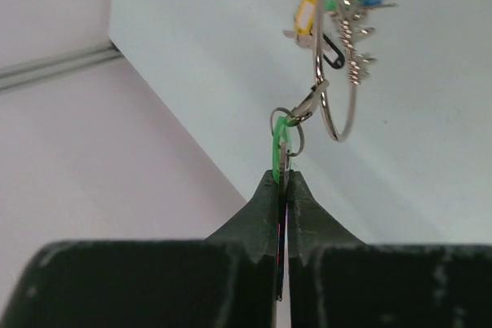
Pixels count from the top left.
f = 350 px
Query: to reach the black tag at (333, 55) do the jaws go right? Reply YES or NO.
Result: YES.
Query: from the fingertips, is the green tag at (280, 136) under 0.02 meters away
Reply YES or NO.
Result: NO.
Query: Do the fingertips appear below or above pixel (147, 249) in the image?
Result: Above.
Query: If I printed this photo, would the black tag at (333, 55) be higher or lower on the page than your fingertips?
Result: Higher.
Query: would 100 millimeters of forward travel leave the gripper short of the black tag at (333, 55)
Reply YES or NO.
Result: YES.
